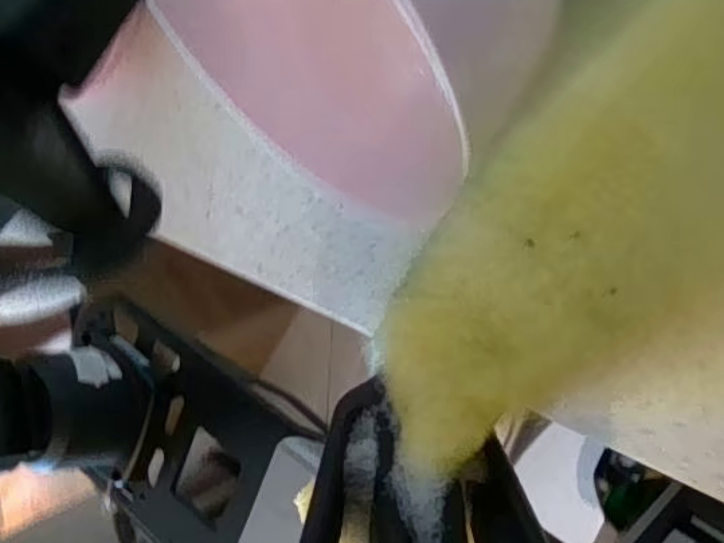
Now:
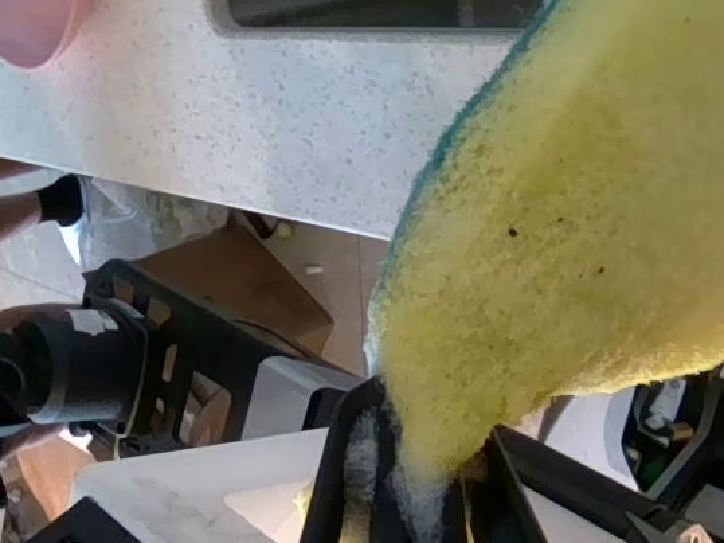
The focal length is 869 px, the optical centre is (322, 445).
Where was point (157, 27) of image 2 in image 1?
[208, 87]
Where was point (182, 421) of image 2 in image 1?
[181, 471]
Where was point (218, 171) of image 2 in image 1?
[260, 251]
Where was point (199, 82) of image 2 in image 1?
[250, 156]
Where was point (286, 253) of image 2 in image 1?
hidden
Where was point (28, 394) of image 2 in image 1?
[24, 440]
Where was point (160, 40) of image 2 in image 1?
[209, 101]
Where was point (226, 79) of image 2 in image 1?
[283, 164]
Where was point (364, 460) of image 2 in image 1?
on the gripper
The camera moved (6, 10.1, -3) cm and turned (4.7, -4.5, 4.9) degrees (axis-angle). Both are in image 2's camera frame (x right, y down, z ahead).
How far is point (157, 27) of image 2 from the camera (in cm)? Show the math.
Same point in image 1: (208, 87)
Lens distortion: small
Corrected for the turn = (208, 87) rotated by (-4.7, 4.5, -4.9) degrees = (253, 178)
Disparity in y = 178 − 27 = 151 px
Pixels from centre = 178 − 445 = -267 px
Depth = (focal length × move down − pixels from centre × move ahead) ÷ disparity = (869 × 10.1 − (-267) × (-3)) ÷ 151 = (8776.9 − 801) ÷ 151 = 7975.9 ÷ 151 = 52.8 cm
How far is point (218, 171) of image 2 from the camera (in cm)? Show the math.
Same point in image 1: (260, 251)
Lens distortion: small
Corrected for the turn = (260, 251) rotated by (-4.7, 4.5, -4.9) degrees = (316, 328)
Disparity in y = 328 − 171 = 157 px
Pixels from centre = 328 − 445 = -117 px
Depth = (focal length × move down − pixels from centre × move ahead) ÷ disparity = (869 × 10.1 − (-117) × (-3)) ÷ 157 = (8776.9 − 351) ÷ 157 = 8425.9 ÷ 157 = 53.7 cm
